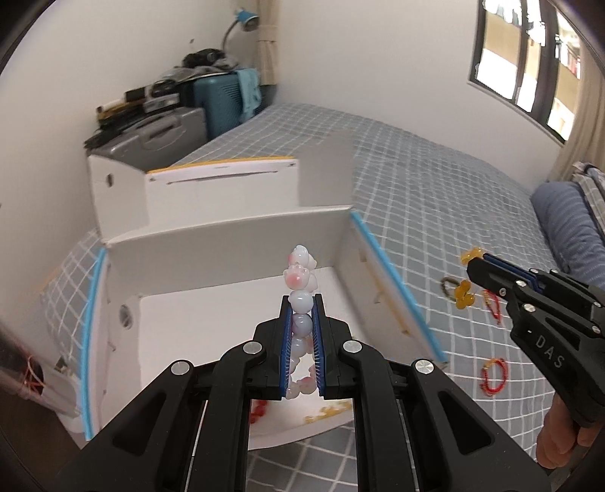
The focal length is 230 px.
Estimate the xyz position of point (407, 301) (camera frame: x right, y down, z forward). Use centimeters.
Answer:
(11.0, 5.4, 22.1)

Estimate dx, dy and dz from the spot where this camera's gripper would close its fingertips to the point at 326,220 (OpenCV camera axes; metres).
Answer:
(0.033, -0.073, 0.179)

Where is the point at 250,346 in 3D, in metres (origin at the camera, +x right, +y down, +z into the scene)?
(-0.018, 0.034, 0.075)

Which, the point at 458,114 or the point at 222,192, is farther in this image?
the point at 458,114

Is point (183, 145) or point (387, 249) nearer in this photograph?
point (387, 249)

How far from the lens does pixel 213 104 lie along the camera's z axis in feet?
2.473

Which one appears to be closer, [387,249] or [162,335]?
[162,335]

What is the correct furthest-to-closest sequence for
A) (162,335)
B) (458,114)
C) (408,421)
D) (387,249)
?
(458,114) > (387,249) > (162,335) > (408,421)

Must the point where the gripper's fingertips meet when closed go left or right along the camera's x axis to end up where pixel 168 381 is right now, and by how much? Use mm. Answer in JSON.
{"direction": "left", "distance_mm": 39}

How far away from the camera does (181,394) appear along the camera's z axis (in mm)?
49

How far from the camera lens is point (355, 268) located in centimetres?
32.2

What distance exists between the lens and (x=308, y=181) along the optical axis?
0.462 m

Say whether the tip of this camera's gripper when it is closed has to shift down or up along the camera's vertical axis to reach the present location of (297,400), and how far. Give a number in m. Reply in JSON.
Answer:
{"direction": "down", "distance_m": 0.148}

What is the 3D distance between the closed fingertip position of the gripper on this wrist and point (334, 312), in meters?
0.216

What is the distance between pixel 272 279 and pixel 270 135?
69.7cm

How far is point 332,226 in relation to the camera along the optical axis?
12.67 inches

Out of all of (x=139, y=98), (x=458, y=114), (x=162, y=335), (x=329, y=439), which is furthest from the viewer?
(x=458, y=114)

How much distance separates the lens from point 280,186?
1.649 feet

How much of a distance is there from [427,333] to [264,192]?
1.368ft

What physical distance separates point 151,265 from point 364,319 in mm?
304

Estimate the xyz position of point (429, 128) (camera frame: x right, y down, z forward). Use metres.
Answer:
(0.638, -0.601, 0.918)

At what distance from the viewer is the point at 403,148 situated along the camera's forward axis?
0.857 meters

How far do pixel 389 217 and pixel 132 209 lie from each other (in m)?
0.549

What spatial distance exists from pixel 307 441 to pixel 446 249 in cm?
48.6

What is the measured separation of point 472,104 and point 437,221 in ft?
2.611

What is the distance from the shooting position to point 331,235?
13.17 inches

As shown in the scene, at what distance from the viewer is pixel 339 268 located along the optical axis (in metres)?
0.375
